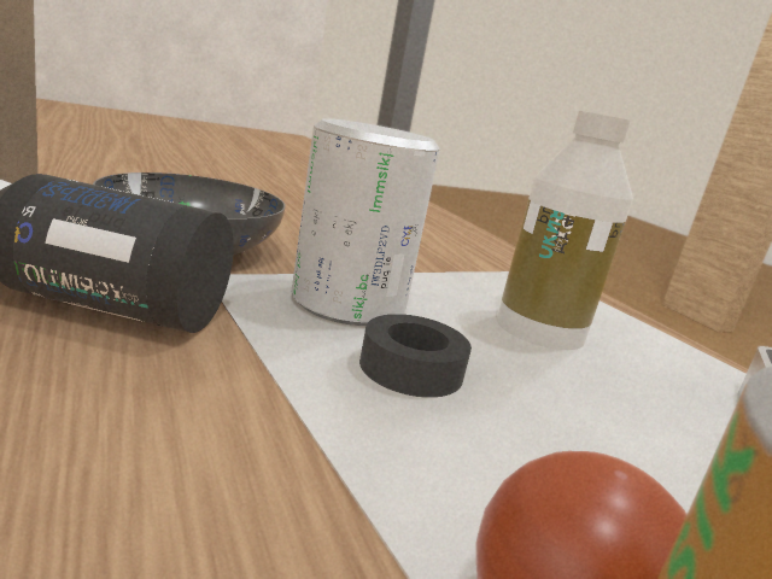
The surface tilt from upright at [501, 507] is 26°.
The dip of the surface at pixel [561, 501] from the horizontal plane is 37°.
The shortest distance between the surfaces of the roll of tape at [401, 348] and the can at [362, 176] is 2.1 cm.
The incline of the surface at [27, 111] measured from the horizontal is 90°.
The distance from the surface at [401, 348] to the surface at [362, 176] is 9.5 cm.
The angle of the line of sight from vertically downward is 70°.
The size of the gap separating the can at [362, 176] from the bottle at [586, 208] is 6.4 cm.
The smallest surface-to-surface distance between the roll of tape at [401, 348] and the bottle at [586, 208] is 7.1 cm.
